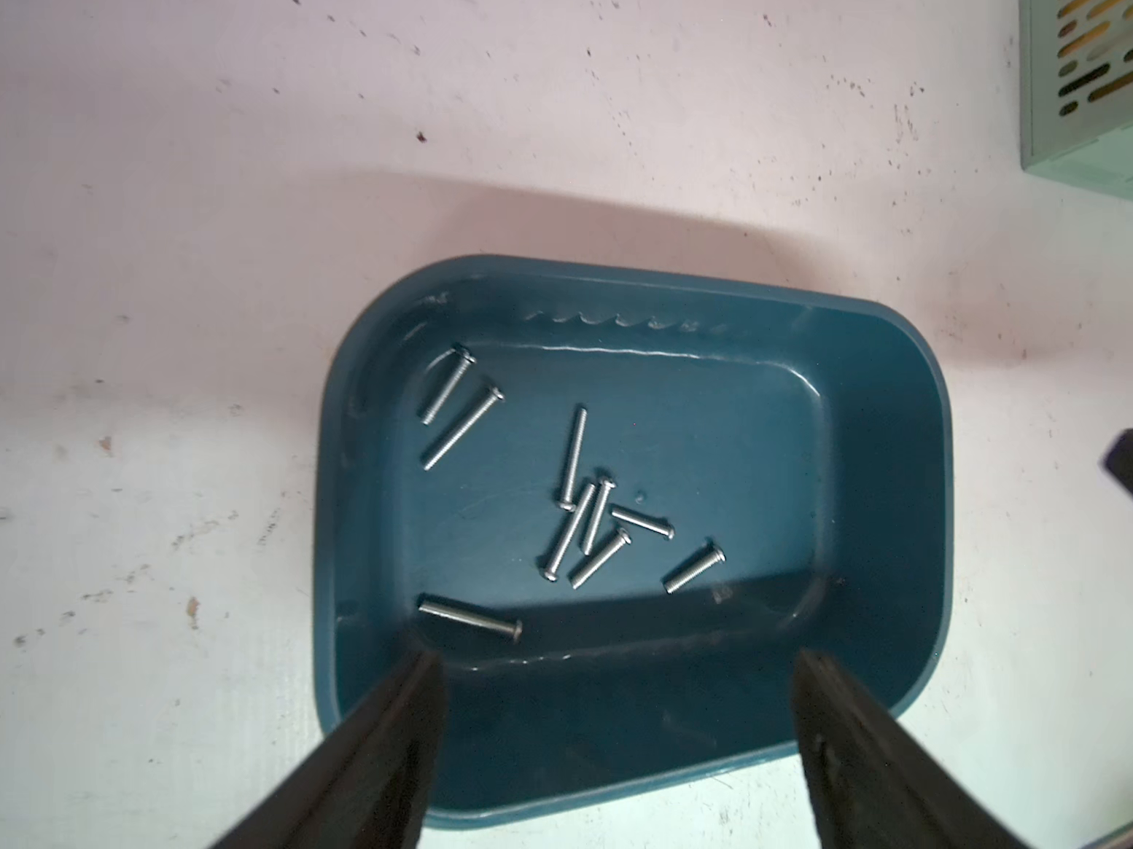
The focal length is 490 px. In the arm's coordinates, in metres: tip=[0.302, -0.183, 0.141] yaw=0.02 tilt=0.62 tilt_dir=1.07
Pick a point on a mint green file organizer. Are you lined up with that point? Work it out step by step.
Mint green file organizer: pixel (1124, 125)
Where the gripper would land if it went straight down: (515, 545)
Error right in the picture ≈ 0.341 m
Error up in the picture ≈ 0.213 m
Picture right, in the arm's axes = (cos(yaw), sin(yaw)) = (cos(0.02), sin(0.02)) = (1.000, 0.020)
Picture up, in the arm's axes = (-sin(yaw), cos(yaw)) = (-0.020, 1.000)
Move = error right * picture right + error up * picture up = 0.341 * (1.000, 0.020) + 0.213 * (-0.020, 1.000) = (0.337, 0.220) m
New position = tip + move = (0.302, -0.183) + (0.337, 0.220) = (0.639, 0.037) m
Length of the move = sqrt(0.337^2 + 0.220^2) = 0.402 m
Lined up (within 0.02 m)? 0.402 >= 0.02, so no
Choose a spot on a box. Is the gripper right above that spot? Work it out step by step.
Box: pixel (927, 460)
Where the gripper would land if it went straight down: (515, 545)
Error right in the picture ≈ 0.175 m
Error up in the picture ≈ 0.034 m
Picture right, in the arm's axes = (cos(yaw), sin(yaw)) = (cos(0.02), sin(0.02)) = (1.000, 0.020)
Picture up, in the arm's axes = (-sin(yaw), cos(yaw)) = (-0.020, 1.000)
Move = error right * picture right + error up * picture up = 0.175 * (1.000, 0.020) + 0.034 * (-0.020, 1.000) = (0.174, 0.038) m
New position = tip + move = (0.302, -0.183) + (0.174, 0.038) = (0.476, -0.145) m
Length of the move = sqrt(0.174^2 + 0.038^2) = 0.178 m
Lined up (within 0.02 m)? 0.178 >= 0.02, so no
